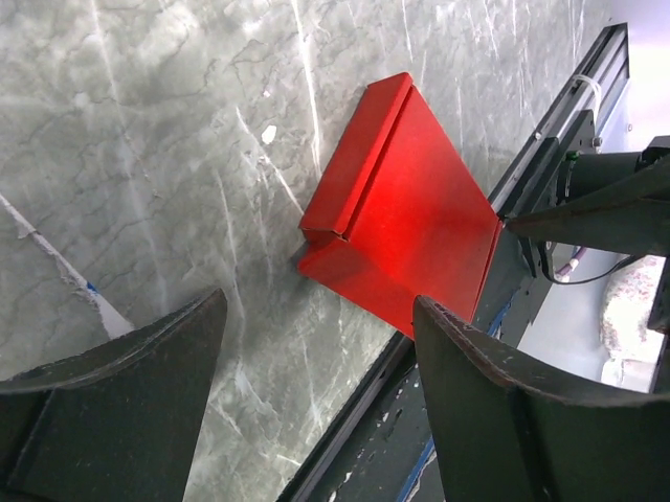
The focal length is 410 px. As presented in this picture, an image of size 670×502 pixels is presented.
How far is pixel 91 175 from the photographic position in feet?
0.392

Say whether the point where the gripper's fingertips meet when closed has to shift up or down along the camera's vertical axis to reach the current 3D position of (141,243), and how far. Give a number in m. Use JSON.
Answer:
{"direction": "up", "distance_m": 0.021}

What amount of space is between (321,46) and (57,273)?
0.134 meters

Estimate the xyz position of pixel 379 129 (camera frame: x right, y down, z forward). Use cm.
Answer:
(1.9, -5.3, 17.3)

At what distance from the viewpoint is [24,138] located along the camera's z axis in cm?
10.8

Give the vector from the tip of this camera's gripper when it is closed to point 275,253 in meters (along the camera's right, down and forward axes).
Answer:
(-0.018, -0.018, 0.021)

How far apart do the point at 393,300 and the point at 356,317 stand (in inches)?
0.92

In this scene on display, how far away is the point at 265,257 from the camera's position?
16.7 cm

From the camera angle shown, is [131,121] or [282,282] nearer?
[131,121]

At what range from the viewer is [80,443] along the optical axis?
0.066m

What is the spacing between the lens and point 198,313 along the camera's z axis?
0.121 m

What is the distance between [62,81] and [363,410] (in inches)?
8.01

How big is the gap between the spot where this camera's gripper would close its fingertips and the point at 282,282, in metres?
0.030

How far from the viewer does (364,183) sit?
0.551ft

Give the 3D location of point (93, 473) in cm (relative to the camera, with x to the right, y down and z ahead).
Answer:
(-4.2, 3.9, 7.2)

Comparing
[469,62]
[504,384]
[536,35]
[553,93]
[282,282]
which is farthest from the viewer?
[553,93]

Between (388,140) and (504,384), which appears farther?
(388,140)

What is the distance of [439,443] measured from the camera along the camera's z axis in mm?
110

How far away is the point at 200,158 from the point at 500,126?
24.3cm

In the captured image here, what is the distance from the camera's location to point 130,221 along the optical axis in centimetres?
12.9

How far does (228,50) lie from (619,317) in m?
0.635

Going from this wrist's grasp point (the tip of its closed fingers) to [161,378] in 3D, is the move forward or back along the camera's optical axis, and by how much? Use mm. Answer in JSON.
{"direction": "back", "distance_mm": 53}

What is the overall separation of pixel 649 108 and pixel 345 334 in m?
0.615

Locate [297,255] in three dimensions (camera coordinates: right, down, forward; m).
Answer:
(-0.016, 0.001, 0.179)

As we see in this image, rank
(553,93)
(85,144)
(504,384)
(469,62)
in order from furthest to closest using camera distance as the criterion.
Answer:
(553,93) → (469,62) → (85,144) → (504,384)

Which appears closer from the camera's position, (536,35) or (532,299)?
(536,35)

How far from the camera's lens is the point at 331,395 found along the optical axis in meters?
0.205
